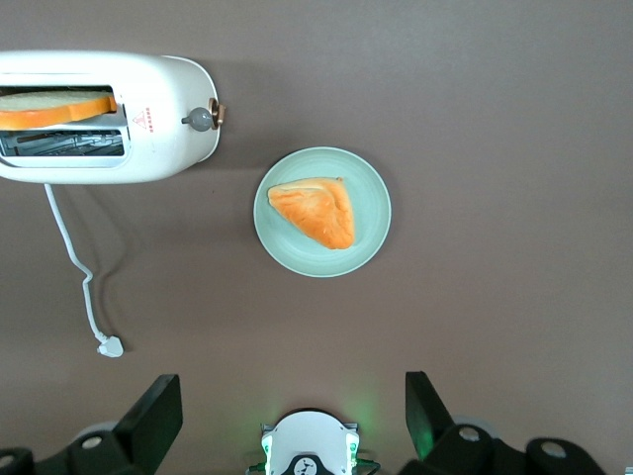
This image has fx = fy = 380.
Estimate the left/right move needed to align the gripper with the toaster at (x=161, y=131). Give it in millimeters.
left by 149

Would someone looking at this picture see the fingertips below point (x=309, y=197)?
yes

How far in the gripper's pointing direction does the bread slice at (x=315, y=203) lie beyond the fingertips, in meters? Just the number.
0.378

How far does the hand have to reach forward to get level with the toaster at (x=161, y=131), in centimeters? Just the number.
23.9

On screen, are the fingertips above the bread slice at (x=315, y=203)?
no

